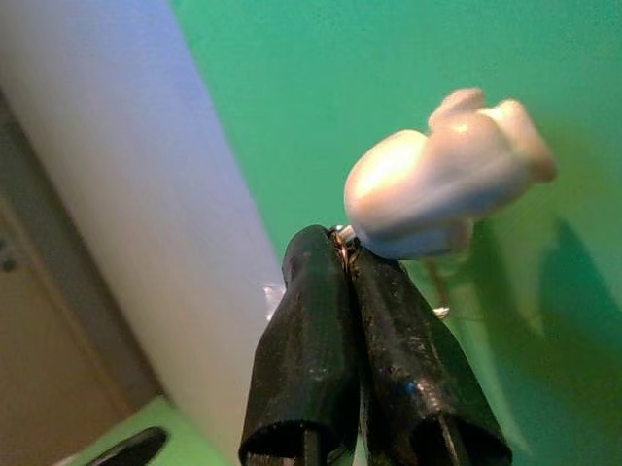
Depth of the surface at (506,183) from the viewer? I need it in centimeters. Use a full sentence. Along the camera's viewing axis, the surface at (506,183) is 6.6cm out.
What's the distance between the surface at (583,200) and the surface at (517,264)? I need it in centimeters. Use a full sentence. The 3D distance between the surface at (583,200) and the surface at (517,264) comes to 2.3cm.
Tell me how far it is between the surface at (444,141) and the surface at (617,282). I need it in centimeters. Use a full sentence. The surface at (444,141) and the surface at (617,282) sit about 4.9cm from each other.
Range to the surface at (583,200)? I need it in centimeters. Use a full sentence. The distance from the camera to the surface at (583,200) is 7.5cm.
